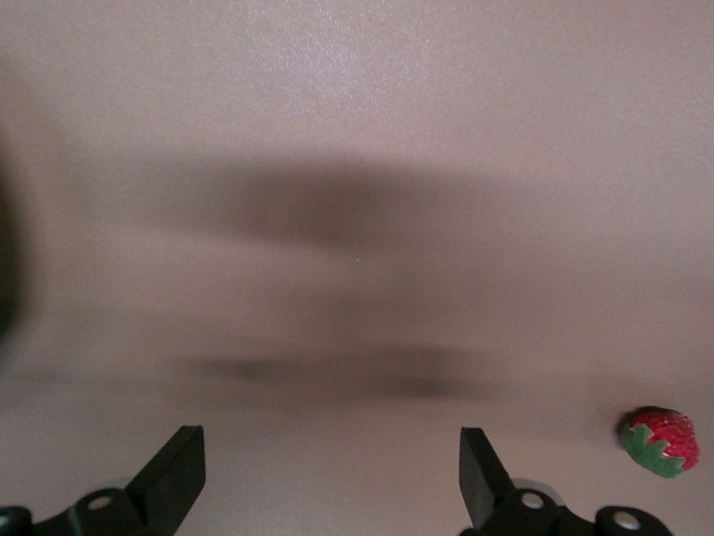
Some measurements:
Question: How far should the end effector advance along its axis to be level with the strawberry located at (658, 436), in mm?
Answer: 49

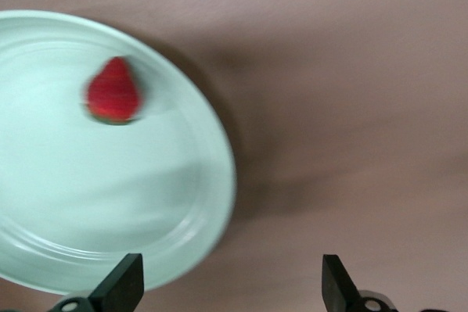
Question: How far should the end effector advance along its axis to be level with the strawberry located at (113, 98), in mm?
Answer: 12

